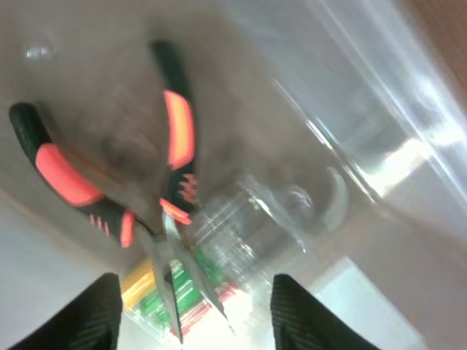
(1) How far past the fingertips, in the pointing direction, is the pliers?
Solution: 6.9cm from the fingertips.
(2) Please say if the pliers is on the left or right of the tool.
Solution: Left for the pliers.
